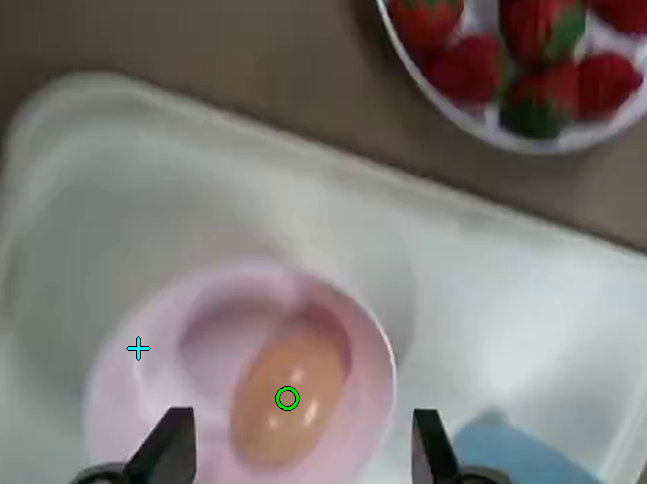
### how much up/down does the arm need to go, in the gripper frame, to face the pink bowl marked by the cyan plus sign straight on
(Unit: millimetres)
Looking through the wrist camera, the vertical separation between the gripper's forward line and the pink bowl marked by the cyan plus sign is 11 millimeters up.

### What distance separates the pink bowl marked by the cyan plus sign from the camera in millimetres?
The pink bowl marked by the cyan plus sign lies at roughly 201 millimeters from the camera.

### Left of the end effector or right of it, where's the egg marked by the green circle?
In the photo, the egg marked by the green circle is found to the left of the gripper.

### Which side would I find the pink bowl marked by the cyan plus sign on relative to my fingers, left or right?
In this image, the pink bowl marked by the cyan plus sign sits on the gripper's left.

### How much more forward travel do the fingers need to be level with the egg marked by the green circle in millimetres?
Counting only the direction the gripper points, the egg marked by the green circle is ahead of the jaw tips by 53 millimeters.

